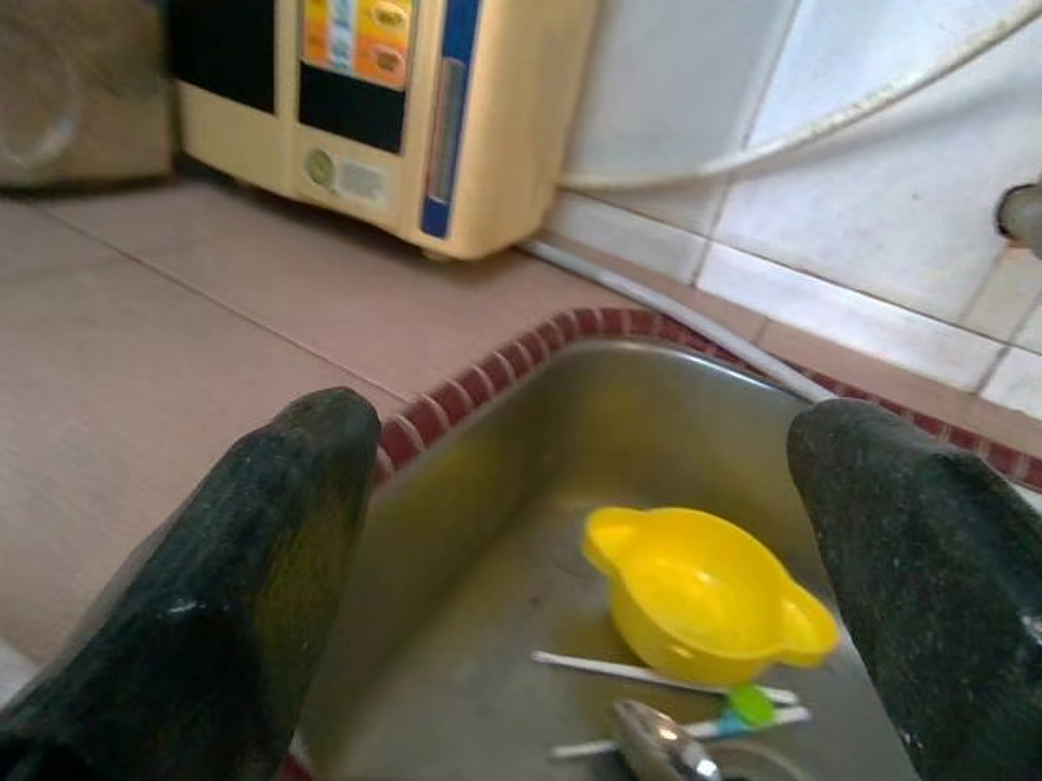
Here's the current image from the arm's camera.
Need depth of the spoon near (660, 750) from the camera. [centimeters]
31.2 centimeters
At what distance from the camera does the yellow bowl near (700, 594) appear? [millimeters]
370 millimeters
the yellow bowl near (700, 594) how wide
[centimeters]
12.3 centimeters
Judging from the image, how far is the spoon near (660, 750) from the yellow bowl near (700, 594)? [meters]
0.089 meters
